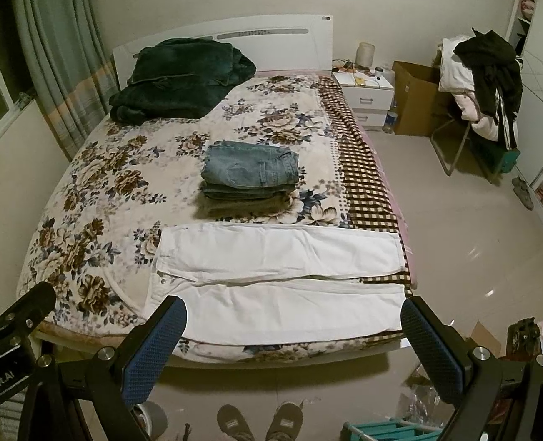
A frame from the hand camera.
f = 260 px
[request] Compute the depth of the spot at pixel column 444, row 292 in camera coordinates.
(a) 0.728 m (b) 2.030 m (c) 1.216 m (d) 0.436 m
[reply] c
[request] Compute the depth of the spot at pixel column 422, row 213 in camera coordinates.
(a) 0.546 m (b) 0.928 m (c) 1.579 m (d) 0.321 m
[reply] c
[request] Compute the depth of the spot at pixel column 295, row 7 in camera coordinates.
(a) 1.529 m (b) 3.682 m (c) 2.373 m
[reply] a
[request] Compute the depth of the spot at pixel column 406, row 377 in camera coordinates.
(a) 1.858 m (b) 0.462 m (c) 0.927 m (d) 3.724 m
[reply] c
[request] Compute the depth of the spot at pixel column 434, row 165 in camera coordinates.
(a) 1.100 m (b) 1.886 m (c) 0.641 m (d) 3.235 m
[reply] b
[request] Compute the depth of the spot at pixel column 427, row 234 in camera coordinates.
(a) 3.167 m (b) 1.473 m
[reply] b
